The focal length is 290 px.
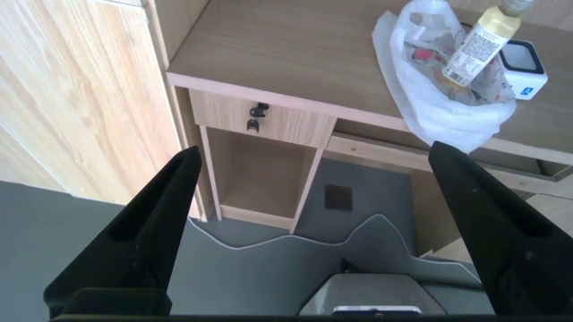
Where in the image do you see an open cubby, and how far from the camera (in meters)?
[259, 170], 1.114 meters

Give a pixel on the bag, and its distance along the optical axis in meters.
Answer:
(430,85), 0.479 meters

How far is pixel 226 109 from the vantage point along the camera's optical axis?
1.891ft

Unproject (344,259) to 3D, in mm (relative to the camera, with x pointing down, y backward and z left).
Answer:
(338, -1095, -214)

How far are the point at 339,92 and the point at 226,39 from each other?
0.254 meters

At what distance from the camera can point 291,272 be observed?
3.462 ft

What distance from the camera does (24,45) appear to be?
1.669 feet

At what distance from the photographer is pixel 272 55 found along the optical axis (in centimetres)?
57.7

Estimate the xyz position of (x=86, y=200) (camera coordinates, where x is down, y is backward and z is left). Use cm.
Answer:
(11.9, -112.0, 77.3)

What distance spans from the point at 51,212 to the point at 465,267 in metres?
1.588

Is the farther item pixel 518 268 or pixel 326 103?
pixel 326 103

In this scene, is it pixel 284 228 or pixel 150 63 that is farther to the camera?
pixel 284 228

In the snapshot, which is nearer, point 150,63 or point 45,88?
point 150,63

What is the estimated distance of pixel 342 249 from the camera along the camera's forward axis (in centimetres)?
111.6

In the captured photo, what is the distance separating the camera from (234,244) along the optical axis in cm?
108.8

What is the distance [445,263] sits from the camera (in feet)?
3.727

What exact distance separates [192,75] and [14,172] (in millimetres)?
850

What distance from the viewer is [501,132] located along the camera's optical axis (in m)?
0.545

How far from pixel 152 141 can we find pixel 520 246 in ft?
2.361
